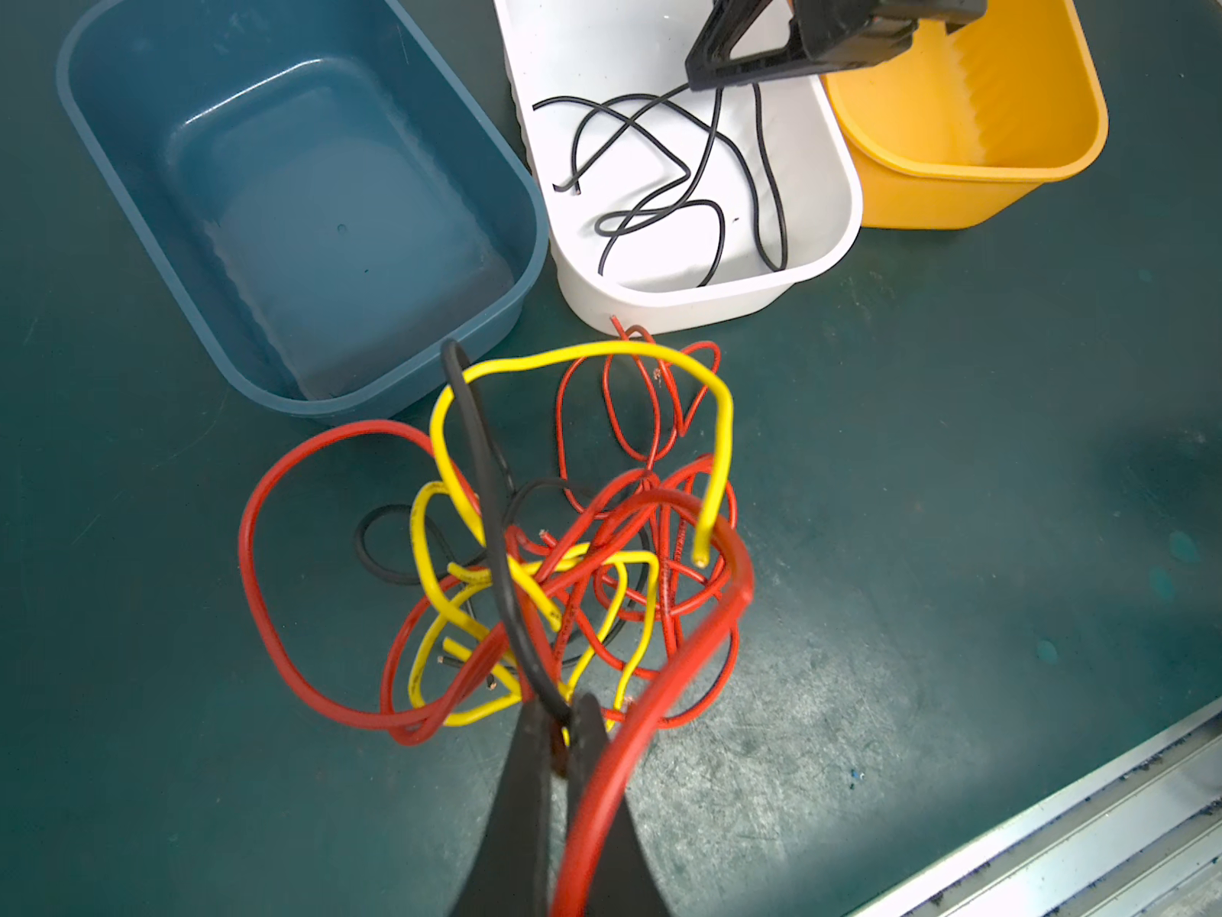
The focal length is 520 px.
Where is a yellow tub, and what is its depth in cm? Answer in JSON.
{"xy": [978, 119], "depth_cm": 35.6}
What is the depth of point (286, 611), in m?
0.260
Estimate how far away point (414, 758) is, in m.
0.249
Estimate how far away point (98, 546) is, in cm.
26.1
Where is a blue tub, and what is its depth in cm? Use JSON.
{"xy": [331, 202], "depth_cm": 31.1}
